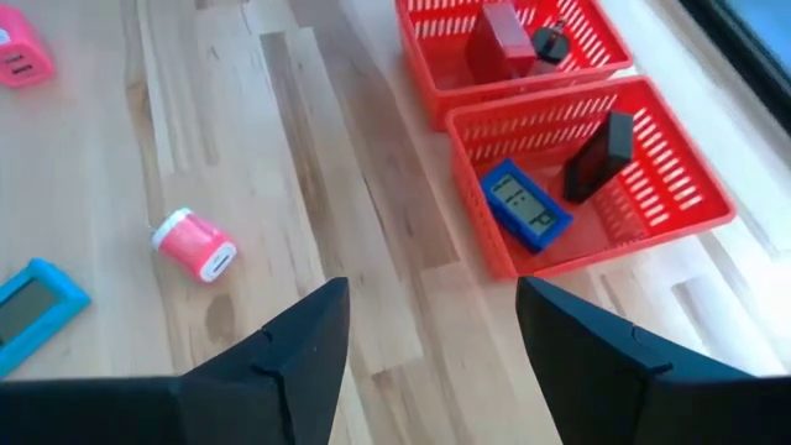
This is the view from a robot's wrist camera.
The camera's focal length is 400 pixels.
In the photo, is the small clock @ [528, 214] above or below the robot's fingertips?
above

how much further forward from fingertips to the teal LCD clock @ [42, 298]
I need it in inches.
around 3.7in

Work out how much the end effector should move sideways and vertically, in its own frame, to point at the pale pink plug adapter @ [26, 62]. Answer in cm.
left: 27.2cm, up: 6.2cm

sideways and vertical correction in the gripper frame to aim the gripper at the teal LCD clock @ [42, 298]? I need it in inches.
left: 8.3in, down: 2.4in

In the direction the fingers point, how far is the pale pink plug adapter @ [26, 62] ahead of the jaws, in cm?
around 19.9cm

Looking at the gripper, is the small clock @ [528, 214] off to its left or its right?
right

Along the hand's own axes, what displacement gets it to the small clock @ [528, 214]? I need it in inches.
right: 2.9in, down: 1.4in, forward: 6.3in

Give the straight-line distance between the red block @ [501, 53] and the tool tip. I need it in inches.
around 9.1in

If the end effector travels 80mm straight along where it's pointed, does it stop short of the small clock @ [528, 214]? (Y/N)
Y

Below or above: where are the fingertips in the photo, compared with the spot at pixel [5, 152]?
below

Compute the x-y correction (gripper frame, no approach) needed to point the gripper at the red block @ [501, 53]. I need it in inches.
right: 2.3in, up: 2.7in

